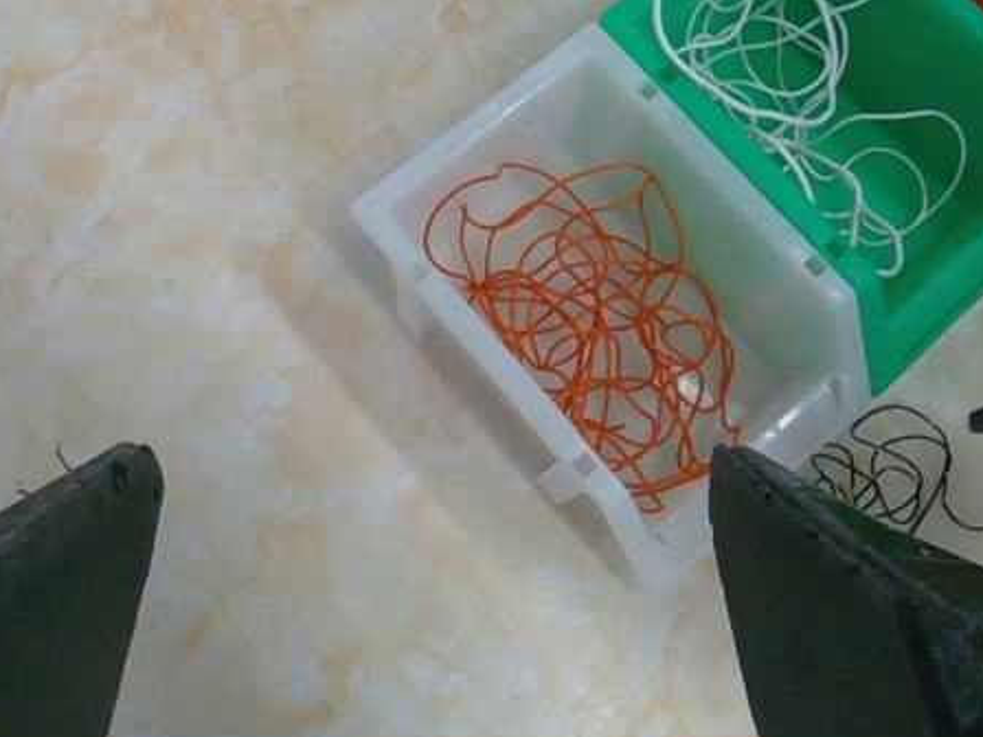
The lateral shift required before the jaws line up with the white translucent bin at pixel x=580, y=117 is 6.1 centimetres right.
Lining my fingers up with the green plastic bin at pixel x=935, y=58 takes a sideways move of 20.7 centimetres right.
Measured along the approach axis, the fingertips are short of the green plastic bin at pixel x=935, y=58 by 25.9 centimetres.
